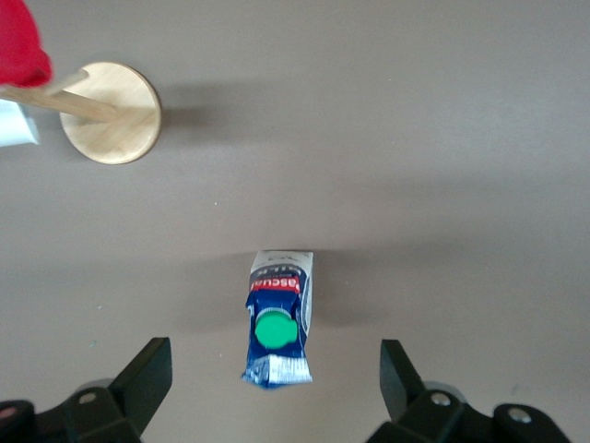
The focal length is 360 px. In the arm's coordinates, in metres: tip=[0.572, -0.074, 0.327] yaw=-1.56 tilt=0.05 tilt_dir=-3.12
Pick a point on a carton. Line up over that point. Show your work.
Carton: pixel (279, 318)
Spot straight below the gripper: (290, 238)
Offset right in the image ≈ -0.006 m
Offset up in the image ≈ -0.035 m
Image right, in the arm's axes = (cos(yaw), sin(yaw)) = (cos(-1.56), sin(-1.56)) = (0.011, -1.000)
Image up, in the arm's axes = (-sin(yaw), cos(yaw)) = (1.000, 0.011)
Move = offset right × image right + offset up × image up = -0.006 × (0.011, -1.000) + (-0.035) × (1.000, 0.011) = (-0.035, 0.006) m
Target = tip + move = (0.572, -0.074) + (-0.035, 0.006) = (0.537, -0.068) m
Length of the move = √((-0.035)² + 0.006²) = 0.036 m
Lined up to begin with (within 0.02 m)? 0.036 ≥ 0.02, so no
